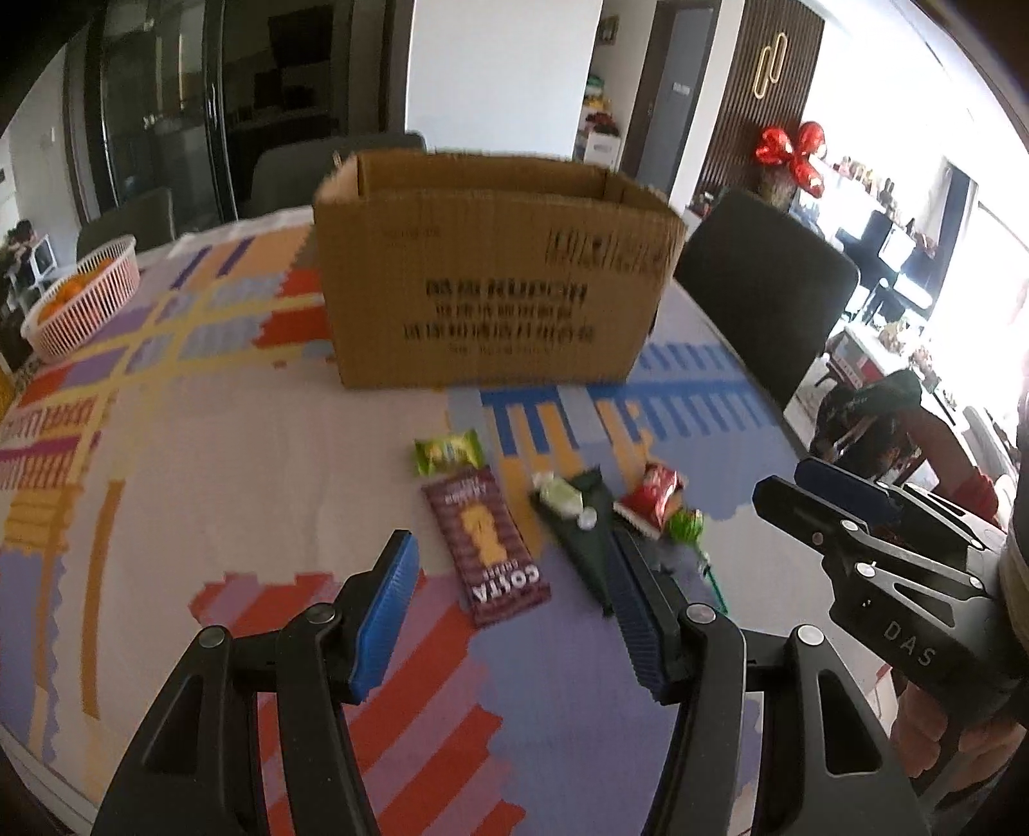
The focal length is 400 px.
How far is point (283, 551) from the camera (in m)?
0.20
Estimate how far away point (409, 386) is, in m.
0.29
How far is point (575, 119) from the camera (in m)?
1.03
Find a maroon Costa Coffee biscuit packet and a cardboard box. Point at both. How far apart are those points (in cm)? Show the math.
Maroon Costa Coffee biscuit packet: pixel (498, 570), depth ~ 20.8 cm
Cardboard box: pixel (466, 268), depth ~ 21.7 cm
Offset in the image plane ~ 17.3 cm
Depth offset = 21.7 - 20.8 = 0.9 cm
Straight-line distance = sqrt(offset in the image plane**2 + depth offset**2) = sqrt(17.3**2 + 0.9**2) = 17.3 cm
